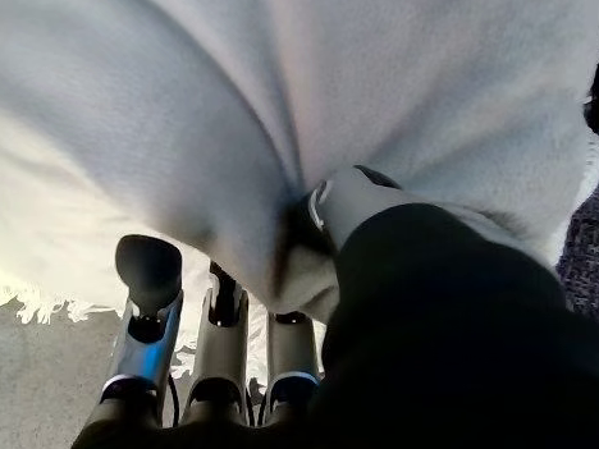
distance from camera to the white cushion at 270,68: 0.093 metres.
est. distance point 411,113 to the white cushion at 270,68: 0.039 metres.
distance from camera to point 517,109: 0.106 metres.
point 517,109 distance from point 323,297: 0.069 metres.
line length point 199,126 to point 591,239: 0.177 metres.
point 318,301 camera range: 0.103 metres.
